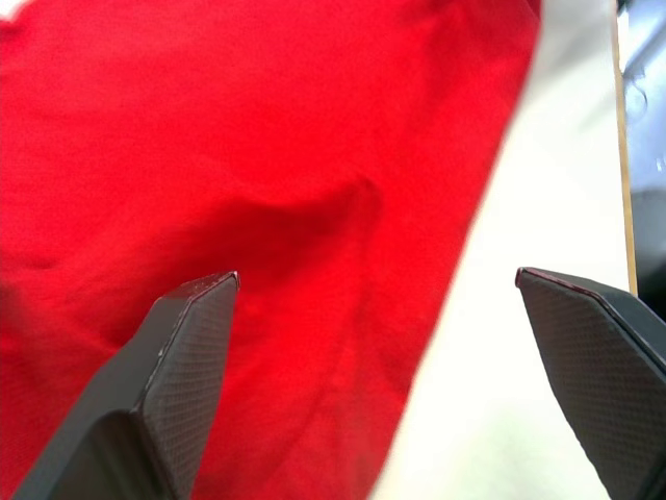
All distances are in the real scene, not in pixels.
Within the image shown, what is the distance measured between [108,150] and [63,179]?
0.073 ft

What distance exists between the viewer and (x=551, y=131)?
0.201 m

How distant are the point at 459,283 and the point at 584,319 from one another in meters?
0.078

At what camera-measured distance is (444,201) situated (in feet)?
0.546

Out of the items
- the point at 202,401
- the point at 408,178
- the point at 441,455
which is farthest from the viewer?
the point at 408,178

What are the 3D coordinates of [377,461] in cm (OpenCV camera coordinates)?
(1.3, 6.3, 12.0)

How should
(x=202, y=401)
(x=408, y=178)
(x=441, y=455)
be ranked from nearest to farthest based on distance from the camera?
(x=202, y=401), (x=441, y=455), (x=408, y=178)

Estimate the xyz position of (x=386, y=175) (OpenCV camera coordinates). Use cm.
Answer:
(2.1, -3.0, 16.5)

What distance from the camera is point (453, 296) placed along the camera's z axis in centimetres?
14.9

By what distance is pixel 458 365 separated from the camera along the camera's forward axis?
0.136m

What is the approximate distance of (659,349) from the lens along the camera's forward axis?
0.196 ft

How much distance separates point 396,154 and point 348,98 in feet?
0.144

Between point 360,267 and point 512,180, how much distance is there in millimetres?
87

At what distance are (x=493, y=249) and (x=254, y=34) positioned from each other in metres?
0.168

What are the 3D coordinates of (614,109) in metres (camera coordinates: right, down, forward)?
(0.147, -0.073, 0.211)

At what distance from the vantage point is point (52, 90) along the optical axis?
7.68 inches

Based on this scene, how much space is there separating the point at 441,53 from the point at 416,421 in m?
0.183

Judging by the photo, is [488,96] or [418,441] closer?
[418,441]

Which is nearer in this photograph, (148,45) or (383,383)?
(383,383)

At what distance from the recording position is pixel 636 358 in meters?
0.061

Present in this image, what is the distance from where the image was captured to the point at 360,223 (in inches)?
6.25

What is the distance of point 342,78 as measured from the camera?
204 mm

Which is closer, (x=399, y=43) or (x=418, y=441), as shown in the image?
(x=418, y=441)
